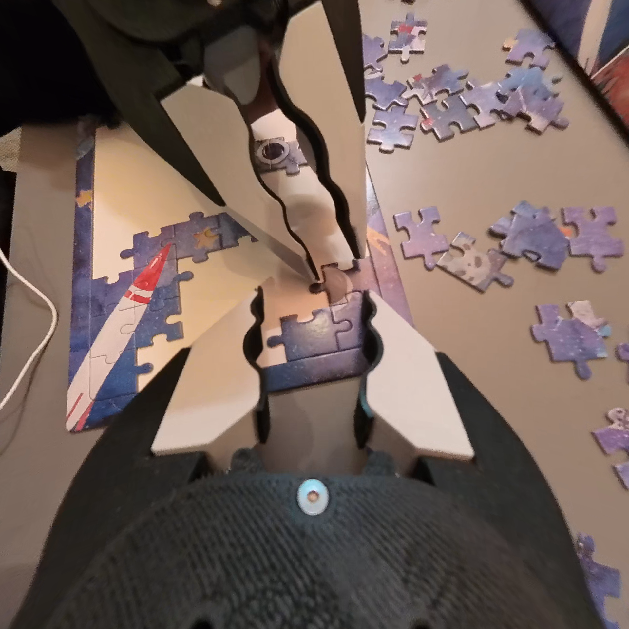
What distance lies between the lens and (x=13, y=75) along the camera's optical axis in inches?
7.63

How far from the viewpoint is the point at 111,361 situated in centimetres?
16.7

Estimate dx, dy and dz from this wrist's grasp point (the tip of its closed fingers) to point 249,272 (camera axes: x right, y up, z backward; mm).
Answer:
(-43, 13, -20)

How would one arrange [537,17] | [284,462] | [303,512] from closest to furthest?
[303,512], [284,462], [537,17]

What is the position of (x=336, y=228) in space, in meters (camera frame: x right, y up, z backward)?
(0.014, 0.057, -0.175)

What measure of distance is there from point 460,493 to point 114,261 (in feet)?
0.74

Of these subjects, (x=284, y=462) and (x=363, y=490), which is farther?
(x=284, y=462)

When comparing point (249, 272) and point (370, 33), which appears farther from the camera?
point (370, 33)

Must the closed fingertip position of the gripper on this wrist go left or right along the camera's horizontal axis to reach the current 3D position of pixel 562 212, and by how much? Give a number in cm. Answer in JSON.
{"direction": "right", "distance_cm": 15.2}

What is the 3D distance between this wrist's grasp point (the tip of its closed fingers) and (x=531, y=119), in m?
0.19

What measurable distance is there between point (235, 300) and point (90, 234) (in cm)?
12.4

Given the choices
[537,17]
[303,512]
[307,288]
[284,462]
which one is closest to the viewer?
[303,512]

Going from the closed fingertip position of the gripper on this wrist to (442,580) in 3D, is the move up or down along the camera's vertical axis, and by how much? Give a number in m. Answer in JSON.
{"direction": "down", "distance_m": 0.055}

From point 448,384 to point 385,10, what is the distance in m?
0.30

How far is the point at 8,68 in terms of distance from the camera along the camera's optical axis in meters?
0.19

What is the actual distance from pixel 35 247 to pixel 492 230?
12.38 inches

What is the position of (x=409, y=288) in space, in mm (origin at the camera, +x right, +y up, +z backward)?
(58, 16, -161)

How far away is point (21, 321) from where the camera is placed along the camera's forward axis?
0.591 feet

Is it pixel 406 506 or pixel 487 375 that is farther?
pixel 487 375

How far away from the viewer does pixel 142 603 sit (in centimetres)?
3.8

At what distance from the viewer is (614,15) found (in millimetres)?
163

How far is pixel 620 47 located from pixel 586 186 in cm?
8.7

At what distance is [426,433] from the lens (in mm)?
65

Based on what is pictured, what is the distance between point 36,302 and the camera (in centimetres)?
18.2

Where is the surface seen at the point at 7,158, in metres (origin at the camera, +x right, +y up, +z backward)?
(-0.268, 0.136, -0.230)

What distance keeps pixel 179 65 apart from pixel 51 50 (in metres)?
0.18

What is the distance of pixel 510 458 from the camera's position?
0.06m
